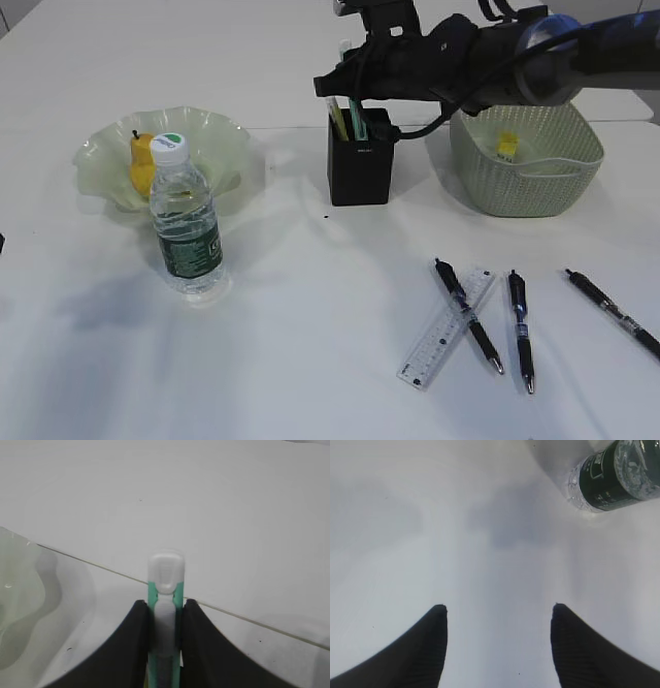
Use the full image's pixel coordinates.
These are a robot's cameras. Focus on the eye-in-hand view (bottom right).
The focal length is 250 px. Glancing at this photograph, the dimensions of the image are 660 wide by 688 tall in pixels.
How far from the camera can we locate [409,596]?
0.784 feet

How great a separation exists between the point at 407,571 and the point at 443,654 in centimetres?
14.2

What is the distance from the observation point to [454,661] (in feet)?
0.818

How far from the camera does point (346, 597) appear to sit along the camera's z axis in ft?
0.751

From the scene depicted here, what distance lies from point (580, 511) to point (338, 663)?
275 millimetres

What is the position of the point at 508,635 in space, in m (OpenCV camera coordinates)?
(0.014, 0.081, 0.259)

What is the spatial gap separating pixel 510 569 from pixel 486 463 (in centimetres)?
10.6

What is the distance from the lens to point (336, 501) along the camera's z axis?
224mm

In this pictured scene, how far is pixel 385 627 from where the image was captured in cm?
23.6

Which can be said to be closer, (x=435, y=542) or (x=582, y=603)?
(x=435, y=542)

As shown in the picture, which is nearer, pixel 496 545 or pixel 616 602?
pixel 496 545

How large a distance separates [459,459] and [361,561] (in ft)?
0.427

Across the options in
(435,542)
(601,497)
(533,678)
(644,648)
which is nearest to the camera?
(601,497)

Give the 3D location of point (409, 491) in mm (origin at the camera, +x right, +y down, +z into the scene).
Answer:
(-79, -59, 235)

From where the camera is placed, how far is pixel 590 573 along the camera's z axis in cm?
27.3

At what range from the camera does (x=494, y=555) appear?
0.829ft

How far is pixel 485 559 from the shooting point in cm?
25.1
